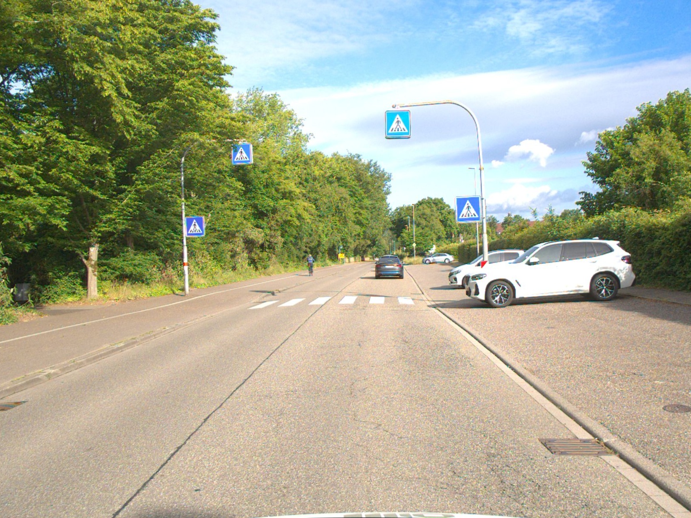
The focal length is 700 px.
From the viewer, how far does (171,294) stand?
99.8ft

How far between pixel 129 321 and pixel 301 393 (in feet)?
41.3

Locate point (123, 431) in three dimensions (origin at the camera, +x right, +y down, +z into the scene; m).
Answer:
(-2.12, 1.56, 6.71)

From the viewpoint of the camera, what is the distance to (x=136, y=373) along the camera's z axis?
421 inches

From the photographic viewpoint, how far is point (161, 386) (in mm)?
9204

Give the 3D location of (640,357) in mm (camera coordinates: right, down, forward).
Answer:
(4242, 1344, 9940)

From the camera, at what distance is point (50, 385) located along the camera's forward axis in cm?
1028

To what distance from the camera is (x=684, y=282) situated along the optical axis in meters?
19.4

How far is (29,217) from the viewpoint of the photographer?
62.3ft

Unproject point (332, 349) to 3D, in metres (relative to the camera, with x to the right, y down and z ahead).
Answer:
(-0.22, 1.48, 11.91)

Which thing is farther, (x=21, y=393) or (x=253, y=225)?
(x=253, y=225)

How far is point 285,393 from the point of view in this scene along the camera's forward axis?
8282 millimetres

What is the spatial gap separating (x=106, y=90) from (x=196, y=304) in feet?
31.1

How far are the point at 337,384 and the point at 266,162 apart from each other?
148ft

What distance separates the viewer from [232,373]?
989 centimetres

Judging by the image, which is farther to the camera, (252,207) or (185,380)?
(252,207)

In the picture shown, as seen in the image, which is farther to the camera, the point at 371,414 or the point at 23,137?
the point at 23,137

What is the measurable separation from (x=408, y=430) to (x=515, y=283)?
528 inches

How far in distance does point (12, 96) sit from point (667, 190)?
74.6 ft

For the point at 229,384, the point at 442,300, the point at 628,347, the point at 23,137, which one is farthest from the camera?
the point at 442,300

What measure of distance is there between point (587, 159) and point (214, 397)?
40.1 metres

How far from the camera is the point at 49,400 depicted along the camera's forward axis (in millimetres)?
9101

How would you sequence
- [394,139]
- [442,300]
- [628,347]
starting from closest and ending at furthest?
[628,347] < [394,139] < [442,300]
